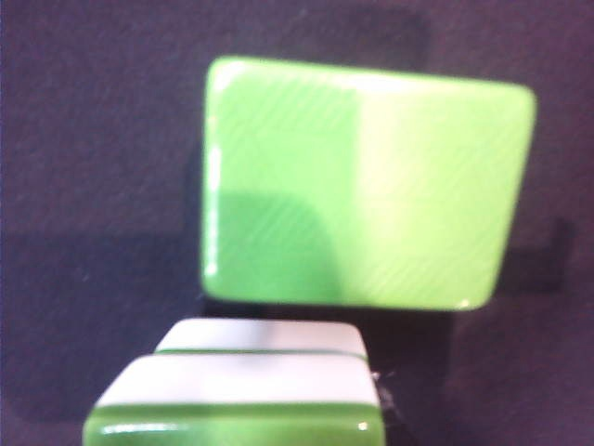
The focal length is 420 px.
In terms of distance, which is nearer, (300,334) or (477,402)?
(300,334)

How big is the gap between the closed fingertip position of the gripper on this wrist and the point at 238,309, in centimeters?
2.3

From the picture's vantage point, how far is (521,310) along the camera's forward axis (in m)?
0.118

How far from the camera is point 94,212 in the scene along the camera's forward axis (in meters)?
0.101

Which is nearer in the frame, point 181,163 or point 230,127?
point 230,127

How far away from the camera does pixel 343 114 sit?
2.29 inches

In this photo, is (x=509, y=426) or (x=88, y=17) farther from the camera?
(x=509, y=426)

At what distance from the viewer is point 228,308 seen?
10.9cm

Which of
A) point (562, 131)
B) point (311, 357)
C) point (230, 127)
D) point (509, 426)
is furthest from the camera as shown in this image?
point (509, 426)

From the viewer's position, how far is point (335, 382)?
7.4cm

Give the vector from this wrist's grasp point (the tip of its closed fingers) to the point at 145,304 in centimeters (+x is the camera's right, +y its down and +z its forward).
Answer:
(-3.2, -1.7, 1.3)

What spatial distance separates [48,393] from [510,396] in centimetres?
13.0

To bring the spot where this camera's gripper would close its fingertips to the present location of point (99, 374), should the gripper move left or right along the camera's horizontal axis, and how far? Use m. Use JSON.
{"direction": "left", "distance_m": 0.045}

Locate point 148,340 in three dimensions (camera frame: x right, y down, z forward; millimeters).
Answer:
(-41, 30, 111)

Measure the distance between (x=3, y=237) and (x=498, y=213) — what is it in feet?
0.354

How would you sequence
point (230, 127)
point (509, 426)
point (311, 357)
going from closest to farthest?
point (230, 127), point (311, 357), point (509, 426)

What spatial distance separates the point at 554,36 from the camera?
0.328ft

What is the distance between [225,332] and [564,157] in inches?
3.70

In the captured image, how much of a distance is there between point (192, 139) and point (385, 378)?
8.3cm

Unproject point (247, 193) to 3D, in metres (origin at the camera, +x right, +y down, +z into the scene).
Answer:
(-0.008, -0.004, 0.060)

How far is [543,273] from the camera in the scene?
11.6 centimetres

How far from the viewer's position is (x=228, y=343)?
8.2 centimetres

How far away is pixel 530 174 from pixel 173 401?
98 millimetres

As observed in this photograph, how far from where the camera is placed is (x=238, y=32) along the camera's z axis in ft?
0.306

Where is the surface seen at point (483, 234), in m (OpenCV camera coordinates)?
(0.027, 0.002, 0.065)

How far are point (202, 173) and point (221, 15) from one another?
0.114 ft

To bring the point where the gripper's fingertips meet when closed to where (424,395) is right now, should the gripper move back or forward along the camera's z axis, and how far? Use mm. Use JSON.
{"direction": "forward", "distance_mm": 29}
